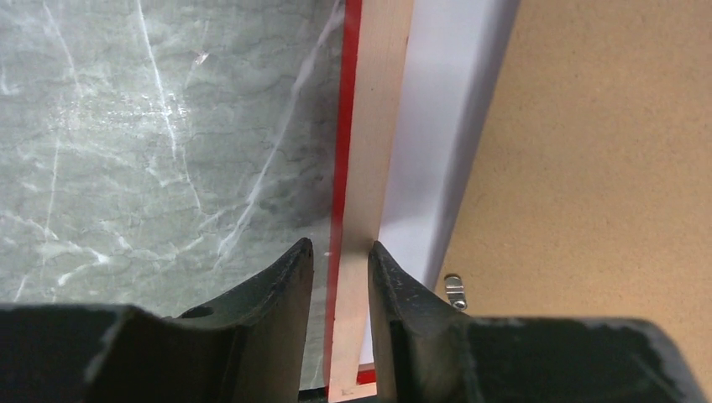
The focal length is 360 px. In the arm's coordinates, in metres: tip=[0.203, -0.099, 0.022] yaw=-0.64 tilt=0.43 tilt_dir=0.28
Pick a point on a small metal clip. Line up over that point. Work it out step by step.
Small metal clip: pixel (453, 281)
Where the gripper would land: (339, 245)
Error right in the picture ≈ 0.062 m
Error up in the picture ≈ -0.042 m
Picture right, in the arm's axes = (cos(yaw), sin(yaw)) = (cos(-0.64), sin(-0.64)) = (0.802, -0.597)
Picture up, in the arm's axes = (-sin(yaw), cos(yaw)) = (0.597, 0.802)
Move = error right × picture right + error up × picture up = 0.062 × (0.802, -0.597) + (-0.042) × (0.597, 0.802) = (0.025, -0.071) m
Goal = tip + move = (0.203, -0.099) + (0.025, -0.071) = (0.228, -0.170) m
Length of the move = √(0.025² + (-0.071)²) = 0.075 m
Lined up before moving (within 0.02 m)? 0.075 ≥ 0.02, so no
